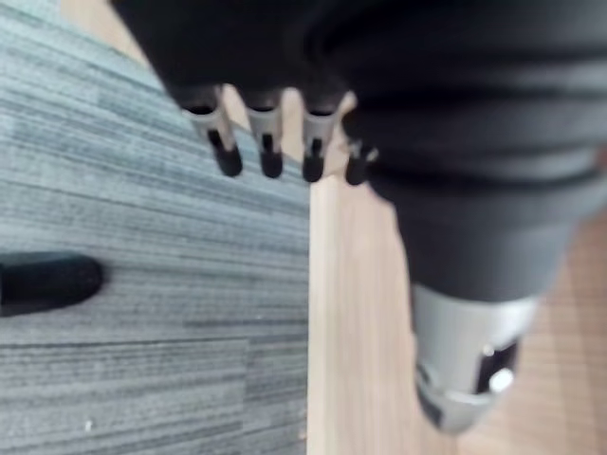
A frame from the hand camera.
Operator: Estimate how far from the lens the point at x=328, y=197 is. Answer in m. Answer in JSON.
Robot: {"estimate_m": 0.544}
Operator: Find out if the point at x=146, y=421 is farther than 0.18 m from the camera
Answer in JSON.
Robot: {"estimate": true}
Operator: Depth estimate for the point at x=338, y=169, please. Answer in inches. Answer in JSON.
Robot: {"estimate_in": 20.4}
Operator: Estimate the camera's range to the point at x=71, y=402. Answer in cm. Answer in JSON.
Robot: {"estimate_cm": 32.1}
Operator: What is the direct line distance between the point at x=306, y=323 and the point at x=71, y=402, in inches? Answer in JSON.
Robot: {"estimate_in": 13.1}
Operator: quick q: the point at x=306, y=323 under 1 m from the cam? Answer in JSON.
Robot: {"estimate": true}
